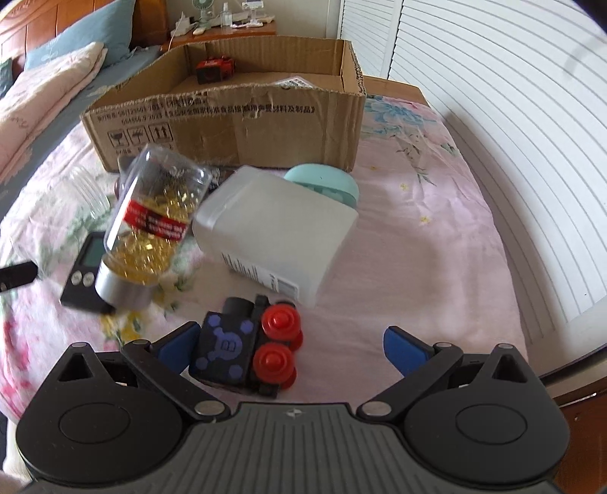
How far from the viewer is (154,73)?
27.1 cm

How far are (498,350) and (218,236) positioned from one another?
14.3 cm

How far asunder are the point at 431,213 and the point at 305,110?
0.129m

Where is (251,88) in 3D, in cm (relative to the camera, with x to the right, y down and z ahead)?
(-2.9, -12.0, 17.0)

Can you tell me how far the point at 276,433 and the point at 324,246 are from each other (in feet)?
0.354

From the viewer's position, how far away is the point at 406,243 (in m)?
0.195

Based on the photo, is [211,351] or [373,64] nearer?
[211,351]

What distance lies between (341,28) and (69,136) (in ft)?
4.396

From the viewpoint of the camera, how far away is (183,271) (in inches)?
7.17

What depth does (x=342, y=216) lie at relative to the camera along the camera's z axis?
6.25 inches

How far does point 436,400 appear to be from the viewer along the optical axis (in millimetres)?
55

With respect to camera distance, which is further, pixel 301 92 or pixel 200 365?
pixel 301 92

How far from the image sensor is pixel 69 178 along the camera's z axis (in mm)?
245

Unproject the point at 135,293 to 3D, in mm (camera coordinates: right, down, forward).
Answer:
(-90, 18, 141)

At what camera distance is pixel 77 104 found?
0.582 metres

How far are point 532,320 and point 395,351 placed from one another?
335 mm

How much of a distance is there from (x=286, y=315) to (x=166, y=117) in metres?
0.183

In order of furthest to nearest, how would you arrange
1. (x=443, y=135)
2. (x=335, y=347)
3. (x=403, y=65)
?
1. (x=403, y=65)
2. (x=443, y=135)
3. (x=335, y=347)

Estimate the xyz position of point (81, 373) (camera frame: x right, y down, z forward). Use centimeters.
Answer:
(-7.0, 3.7, 6.8)

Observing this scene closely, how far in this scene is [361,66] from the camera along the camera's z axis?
90.1 cm

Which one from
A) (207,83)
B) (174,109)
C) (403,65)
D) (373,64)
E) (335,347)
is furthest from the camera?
(373,64)

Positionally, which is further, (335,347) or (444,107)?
(444,107)

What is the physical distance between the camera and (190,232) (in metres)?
0.199
